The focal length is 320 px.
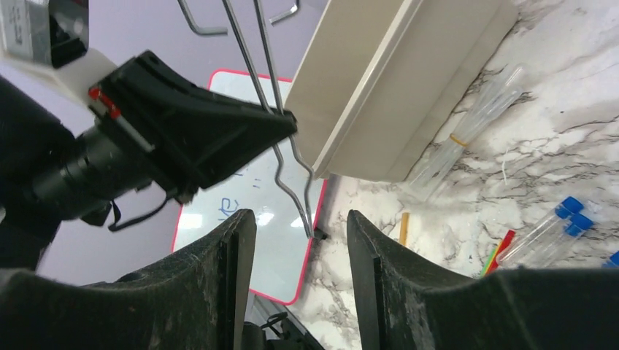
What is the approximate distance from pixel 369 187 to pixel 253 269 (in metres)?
0.285

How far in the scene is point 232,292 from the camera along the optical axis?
106 millimetres

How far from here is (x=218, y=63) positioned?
76.1cm

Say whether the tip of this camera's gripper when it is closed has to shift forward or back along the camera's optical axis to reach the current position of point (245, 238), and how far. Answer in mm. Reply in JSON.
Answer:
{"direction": "back", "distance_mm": 22}

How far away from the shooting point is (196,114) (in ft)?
0.707

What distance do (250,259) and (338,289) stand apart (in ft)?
1.339

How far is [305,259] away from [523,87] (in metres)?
0.429

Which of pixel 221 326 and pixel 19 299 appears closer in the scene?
pixel 19 299

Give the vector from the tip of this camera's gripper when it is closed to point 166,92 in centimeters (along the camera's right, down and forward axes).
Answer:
(-9.1, -7.5, 6.1)

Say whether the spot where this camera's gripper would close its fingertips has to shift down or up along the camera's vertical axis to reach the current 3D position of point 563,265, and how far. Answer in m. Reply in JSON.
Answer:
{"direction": "down", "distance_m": 0.053}

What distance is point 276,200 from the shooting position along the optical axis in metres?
0.610

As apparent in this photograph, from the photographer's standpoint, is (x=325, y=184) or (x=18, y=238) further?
(x=325, y=184)

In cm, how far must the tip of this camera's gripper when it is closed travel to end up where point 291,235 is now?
46.0

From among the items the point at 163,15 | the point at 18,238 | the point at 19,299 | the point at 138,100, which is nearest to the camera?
the point at 19,299

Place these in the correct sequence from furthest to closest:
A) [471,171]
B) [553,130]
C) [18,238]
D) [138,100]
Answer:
[471,171], [553,130], [18,238], [138,100]

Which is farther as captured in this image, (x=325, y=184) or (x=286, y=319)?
(x=286, y=319)

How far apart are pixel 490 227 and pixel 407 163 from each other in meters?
0.133

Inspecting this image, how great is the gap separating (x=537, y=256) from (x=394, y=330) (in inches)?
10.85

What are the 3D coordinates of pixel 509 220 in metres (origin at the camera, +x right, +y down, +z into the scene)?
(0.189, 0.042, 0.299)

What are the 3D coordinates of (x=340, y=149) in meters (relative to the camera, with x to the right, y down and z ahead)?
(0.033, -0.031, 0.354)

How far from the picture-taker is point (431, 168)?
0.400 m

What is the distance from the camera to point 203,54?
0.745 m

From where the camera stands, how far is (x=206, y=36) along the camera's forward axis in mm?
744

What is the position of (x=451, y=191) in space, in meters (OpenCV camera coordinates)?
(0.163, 0.017, 0.366)

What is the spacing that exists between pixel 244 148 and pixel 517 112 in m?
0.274

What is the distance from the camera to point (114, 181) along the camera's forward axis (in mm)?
230

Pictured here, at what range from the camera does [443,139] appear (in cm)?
39.6
